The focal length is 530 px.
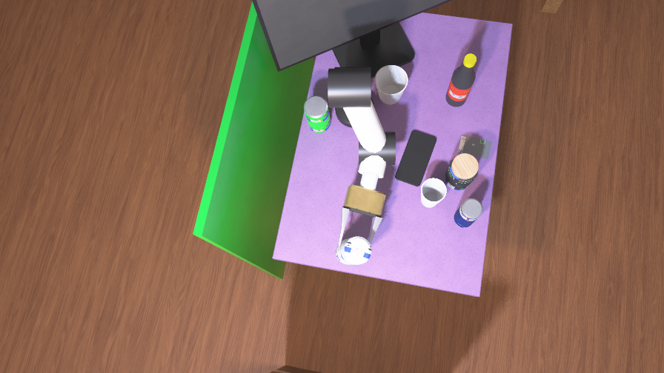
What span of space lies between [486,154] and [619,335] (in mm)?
1120

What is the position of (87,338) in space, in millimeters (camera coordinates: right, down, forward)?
(-1019, 634, 2215)

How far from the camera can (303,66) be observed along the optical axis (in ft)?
6.30

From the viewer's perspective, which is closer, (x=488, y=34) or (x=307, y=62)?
(x=488, y=34)

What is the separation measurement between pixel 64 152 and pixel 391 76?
5.494ft

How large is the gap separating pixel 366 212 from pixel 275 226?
635 millimetres

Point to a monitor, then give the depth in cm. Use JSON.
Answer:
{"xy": [338, 27], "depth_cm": 140.4}

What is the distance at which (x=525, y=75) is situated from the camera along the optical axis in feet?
7.80

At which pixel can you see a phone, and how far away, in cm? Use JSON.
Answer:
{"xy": [416, 158], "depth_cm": 150.3}

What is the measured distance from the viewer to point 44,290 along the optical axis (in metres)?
2.28

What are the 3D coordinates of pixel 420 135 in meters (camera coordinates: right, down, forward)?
(0.253, -0.145, 1.519)

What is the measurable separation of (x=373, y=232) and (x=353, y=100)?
0.35m

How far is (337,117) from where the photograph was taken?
5.055ft

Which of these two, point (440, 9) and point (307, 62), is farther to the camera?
point (440, 9)

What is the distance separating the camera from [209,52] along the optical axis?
2.52m

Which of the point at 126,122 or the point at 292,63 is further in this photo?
the point at 126,122

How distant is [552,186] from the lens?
2.24 m

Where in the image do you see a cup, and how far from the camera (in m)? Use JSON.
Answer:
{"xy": [433, 192], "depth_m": 1.475}

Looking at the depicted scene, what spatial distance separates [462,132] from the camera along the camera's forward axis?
152.2 cm

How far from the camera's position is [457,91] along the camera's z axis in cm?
144.6

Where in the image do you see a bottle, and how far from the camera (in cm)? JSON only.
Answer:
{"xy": [462, 82], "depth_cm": 140.0}
